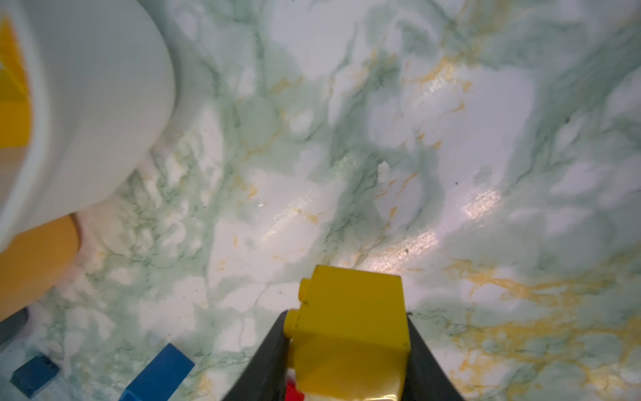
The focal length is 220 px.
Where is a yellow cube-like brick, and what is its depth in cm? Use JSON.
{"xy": [348, 331], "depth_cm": 7.6}
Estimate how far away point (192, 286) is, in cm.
18.2
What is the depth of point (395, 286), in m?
0.092
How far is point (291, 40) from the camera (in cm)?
11.3
